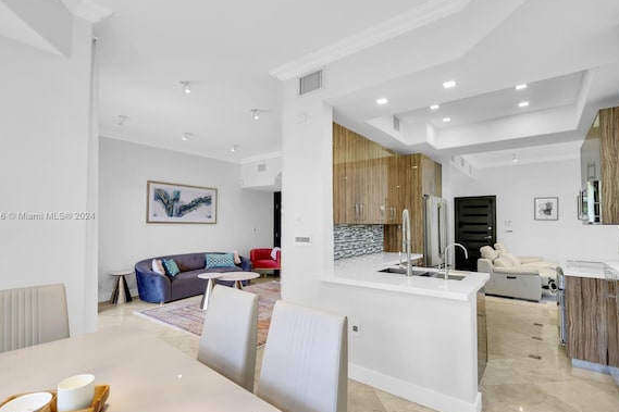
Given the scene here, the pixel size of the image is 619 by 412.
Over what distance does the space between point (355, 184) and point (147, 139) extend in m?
4.21

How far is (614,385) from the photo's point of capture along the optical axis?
2.55 m

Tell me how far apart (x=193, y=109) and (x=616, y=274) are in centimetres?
468

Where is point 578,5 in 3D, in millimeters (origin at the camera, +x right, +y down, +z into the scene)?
(1421, -1056, 1715)

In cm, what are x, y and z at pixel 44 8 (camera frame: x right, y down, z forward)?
(-165, -122, 194)

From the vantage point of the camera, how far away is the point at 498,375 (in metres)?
2.68

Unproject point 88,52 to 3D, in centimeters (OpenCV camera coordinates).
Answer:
(-161, -111, 227)

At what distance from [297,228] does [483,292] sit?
170cm

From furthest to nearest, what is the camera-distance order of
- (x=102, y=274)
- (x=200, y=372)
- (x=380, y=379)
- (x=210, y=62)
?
1. (x=102, y=274)
2. (x=210, y=62)
3. (x=380, y=379)
4. (x=200, y=372)

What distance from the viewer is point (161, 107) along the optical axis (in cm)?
412

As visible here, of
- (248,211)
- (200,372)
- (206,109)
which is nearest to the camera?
(200,372)

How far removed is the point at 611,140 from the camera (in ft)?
8.22

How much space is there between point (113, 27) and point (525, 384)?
4.34 metres

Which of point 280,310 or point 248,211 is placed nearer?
point 280,310

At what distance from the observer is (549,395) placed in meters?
2.39

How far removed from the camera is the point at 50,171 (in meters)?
2.05

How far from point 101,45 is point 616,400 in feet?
16.3

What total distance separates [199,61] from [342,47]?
133cm

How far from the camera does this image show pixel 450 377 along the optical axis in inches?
83.1

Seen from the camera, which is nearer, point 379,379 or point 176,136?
point 379,379

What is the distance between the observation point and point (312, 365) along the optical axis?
3.79ft

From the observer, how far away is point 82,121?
87.0 inches

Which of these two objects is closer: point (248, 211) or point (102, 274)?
point (102, 274)
